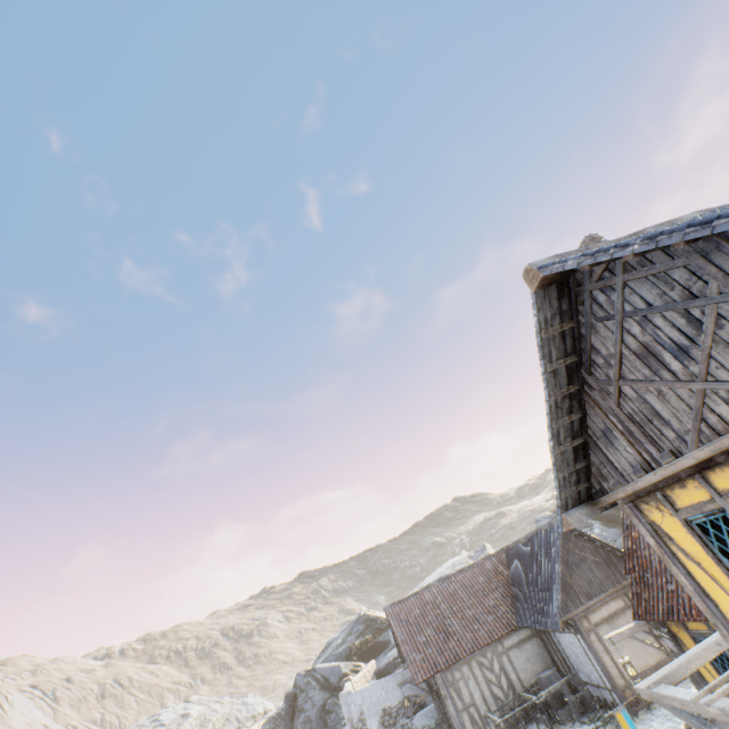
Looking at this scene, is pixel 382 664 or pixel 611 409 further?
pixel 382 664

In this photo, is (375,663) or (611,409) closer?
(611,409)

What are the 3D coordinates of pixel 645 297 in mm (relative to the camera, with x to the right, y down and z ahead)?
(3448, -818, 4477)

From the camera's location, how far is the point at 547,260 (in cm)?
524

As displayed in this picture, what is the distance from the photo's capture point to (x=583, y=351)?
18.4 ft

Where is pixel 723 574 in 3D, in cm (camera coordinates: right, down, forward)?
(485, 284, 492)

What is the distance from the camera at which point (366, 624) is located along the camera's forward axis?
36219mm

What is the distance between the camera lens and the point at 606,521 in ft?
98.2

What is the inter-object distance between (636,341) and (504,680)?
18420 mm

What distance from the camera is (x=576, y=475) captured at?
6301 millimetres

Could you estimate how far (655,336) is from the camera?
4.51 metres

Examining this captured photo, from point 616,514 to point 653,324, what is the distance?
32.7m

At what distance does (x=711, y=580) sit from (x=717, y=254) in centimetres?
458

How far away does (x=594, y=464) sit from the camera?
6176mm

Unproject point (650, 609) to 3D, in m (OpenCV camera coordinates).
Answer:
(8.03, 6.88, 10.22)

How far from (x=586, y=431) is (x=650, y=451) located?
106 centimetres

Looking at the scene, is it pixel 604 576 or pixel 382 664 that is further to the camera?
pixel 382 664

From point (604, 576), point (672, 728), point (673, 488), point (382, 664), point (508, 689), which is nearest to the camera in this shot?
point (673, 488)

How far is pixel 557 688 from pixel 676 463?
51.1ft

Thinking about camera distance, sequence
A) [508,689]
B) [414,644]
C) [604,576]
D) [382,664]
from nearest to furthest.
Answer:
[604,576] < [508,689] < [414,644] < [382,664]

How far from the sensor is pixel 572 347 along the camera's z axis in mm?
5680

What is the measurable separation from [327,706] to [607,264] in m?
35.3

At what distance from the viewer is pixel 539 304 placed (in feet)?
17.5
